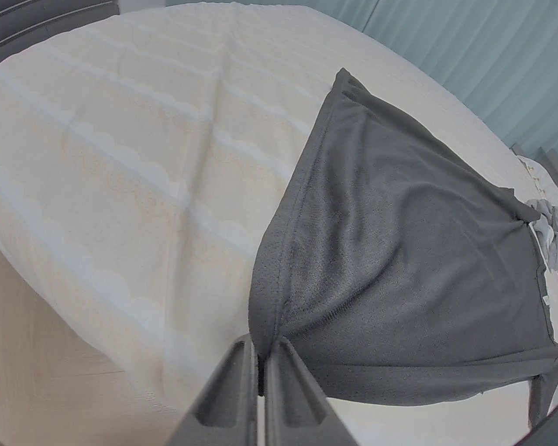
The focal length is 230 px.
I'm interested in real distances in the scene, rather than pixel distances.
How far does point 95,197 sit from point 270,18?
69.5 centimetres

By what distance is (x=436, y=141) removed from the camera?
31.3cm

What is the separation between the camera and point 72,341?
35.0cm

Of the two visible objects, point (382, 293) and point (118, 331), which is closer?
point (118, 331)

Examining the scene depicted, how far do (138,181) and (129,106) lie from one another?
9.4 centimetres

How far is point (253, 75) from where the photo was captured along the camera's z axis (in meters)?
0.26

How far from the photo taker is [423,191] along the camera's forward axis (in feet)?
0.76

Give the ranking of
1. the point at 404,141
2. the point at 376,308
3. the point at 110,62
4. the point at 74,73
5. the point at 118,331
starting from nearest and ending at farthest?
the point at 118,331 < the point at 376,308 < the point at 74,73 < the point at 110,62 < the point at 404,141

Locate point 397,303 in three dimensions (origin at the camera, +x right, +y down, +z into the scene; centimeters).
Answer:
(8.5, 5.7, 14.9)

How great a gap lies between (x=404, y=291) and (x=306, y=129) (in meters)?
0.18

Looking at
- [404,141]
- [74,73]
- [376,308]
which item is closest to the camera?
[376,308]

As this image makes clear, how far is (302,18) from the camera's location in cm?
65.1

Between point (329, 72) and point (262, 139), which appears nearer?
point (262, 139)

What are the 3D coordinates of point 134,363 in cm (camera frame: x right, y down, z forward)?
(-8.2, 8.1, 10.2)

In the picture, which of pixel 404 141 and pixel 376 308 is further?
pixel 404 141

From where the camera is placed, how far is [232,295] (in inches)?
4.96

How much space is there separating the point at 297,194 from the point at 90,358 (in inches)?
22.00

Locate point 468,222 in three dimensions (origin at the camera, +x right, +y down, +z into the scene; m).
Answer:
(0.242, 0.000, 0.243)

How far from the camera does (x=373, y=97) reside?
0.30m

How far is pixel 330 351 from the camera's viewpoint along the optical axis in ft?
0.40

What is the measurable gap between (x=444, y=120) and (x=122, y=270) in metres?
0.73

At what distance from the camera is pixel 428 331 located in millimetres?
147

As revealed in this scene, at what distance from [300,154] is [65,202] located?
195 mm
